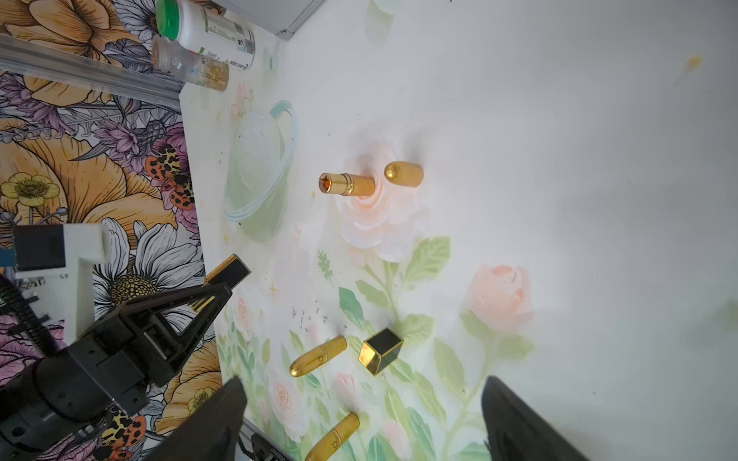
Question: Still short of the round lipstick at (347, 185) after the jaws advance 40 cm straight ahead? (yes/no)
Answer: no

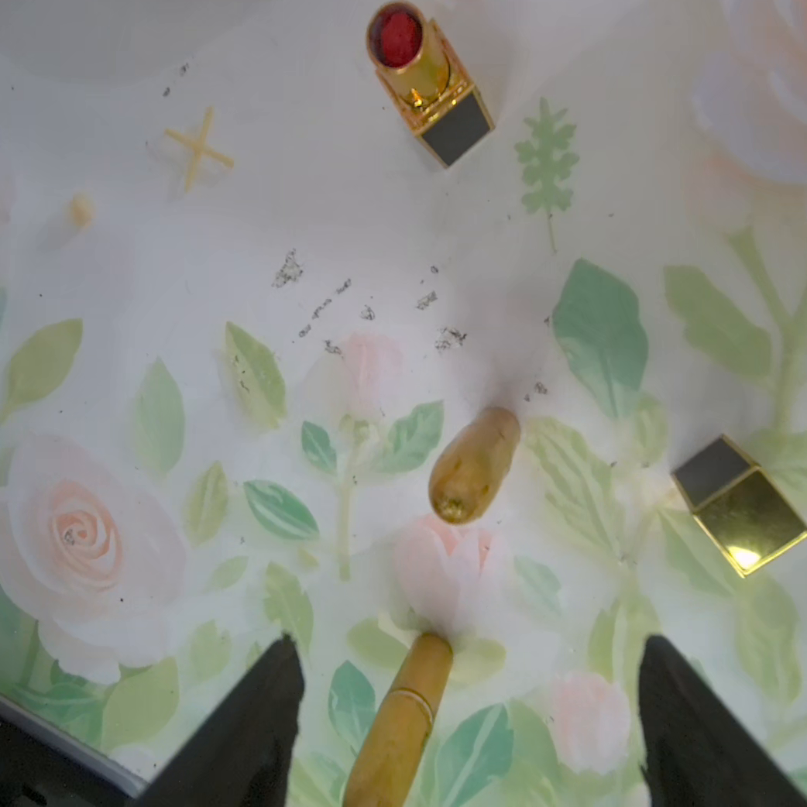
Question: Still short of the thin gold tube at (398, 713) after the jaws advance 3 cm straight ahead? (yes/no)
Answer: yes

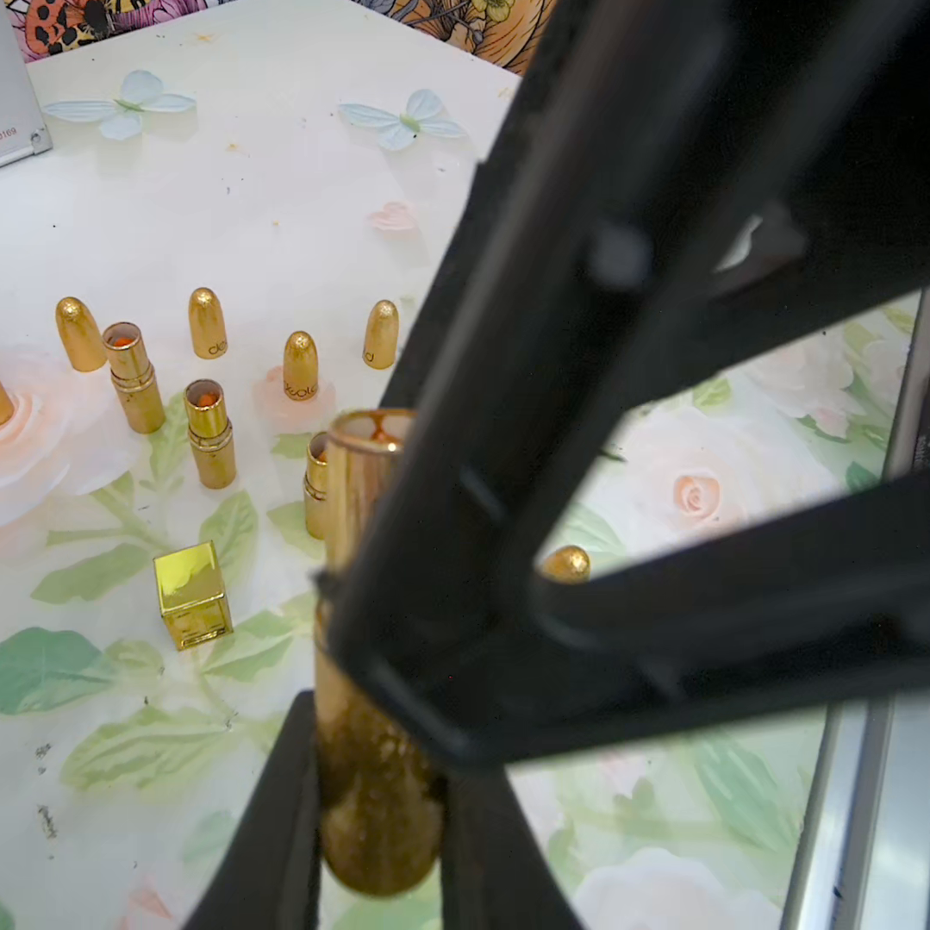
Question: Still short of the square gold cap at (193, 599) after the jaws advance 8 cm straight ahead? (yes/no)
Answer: yes

